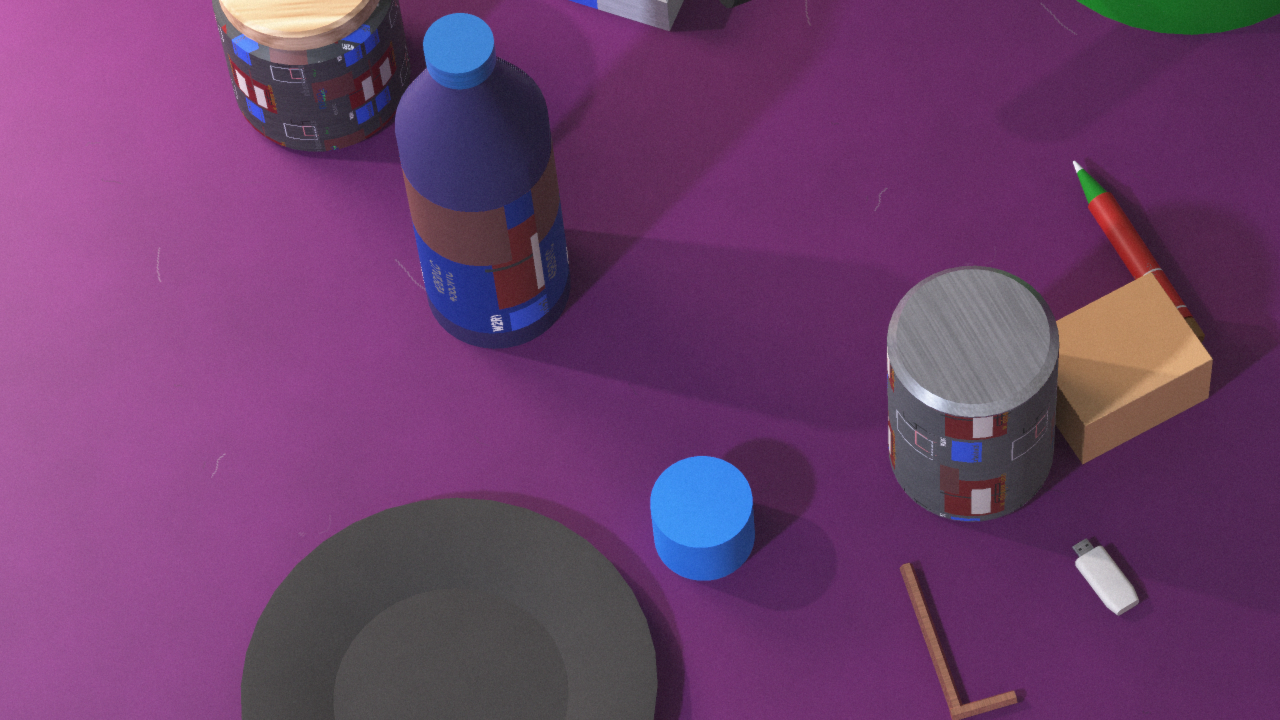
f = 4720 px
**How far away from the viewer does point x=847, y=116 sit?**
roughly 2.21 m

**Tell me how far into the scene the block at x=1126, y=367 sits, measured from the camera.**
roughly 2.10 m

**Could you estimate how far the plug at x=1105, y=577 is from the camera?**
roughly 2.08 m

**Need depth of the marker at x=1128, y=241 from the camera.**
roughly 2.16 m

